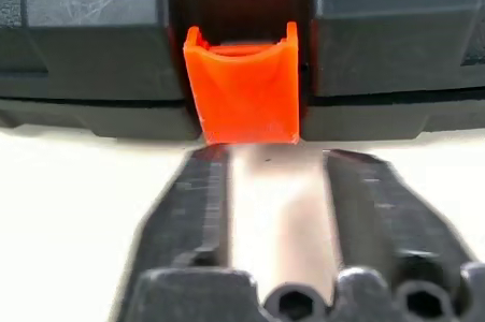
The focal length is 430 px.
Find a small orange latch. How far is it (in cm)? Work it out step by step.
Pixel: (243, 86)
Edges: (190, 85), (299, 82)
Apparent size = sqrt((299 - 190)**2 + (85 - 82)**2) = 109 px
Real size ~ 2.5 cm
Depth = focal length * real size / apparent size = 430 * 2.5 / 109 = 9.9 cm
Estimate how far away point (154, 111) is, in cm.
12.3
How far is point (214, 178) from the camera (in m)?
0.079
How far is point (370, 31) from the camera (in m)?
0.095
